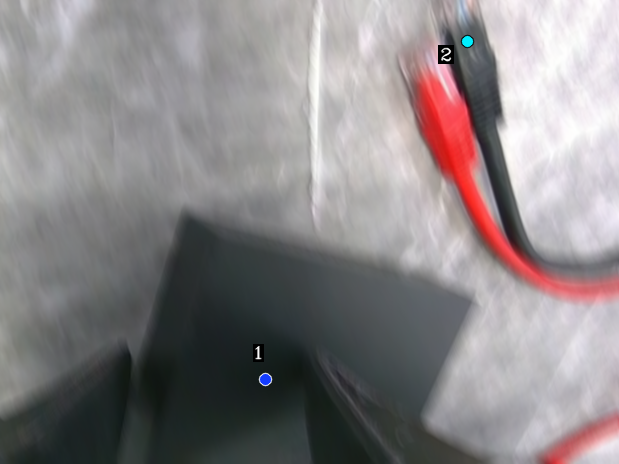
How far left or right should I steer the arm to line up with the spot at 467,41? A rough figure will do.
7 cm right
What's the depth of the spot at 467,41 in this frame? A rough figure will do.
15 cm
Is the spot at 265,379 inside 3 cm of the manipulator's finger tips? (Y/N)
Y
